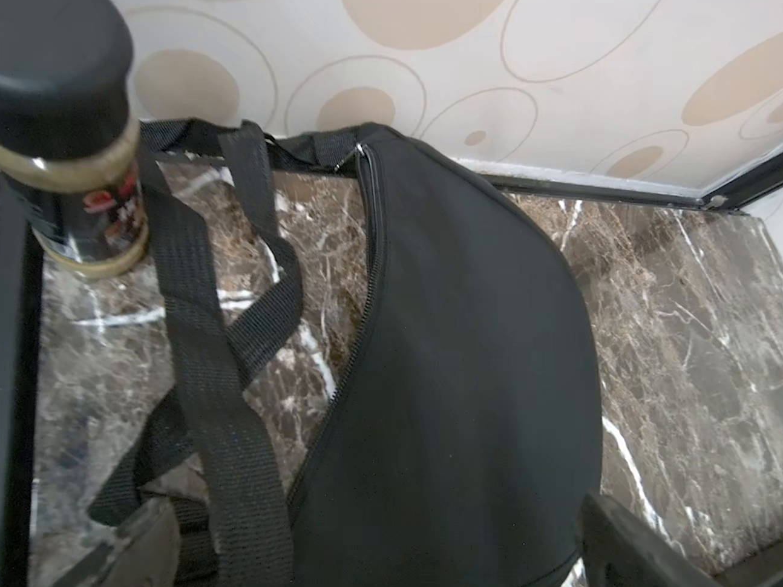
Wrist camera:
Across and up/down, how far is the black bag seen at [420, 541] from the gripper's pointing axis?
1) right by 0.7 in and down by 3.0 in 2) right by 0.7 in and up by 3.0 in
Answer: 1
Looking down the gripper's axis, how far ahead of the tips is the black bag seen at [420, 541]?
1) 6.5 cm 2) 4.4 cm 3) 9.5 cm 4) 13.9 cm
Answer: 2
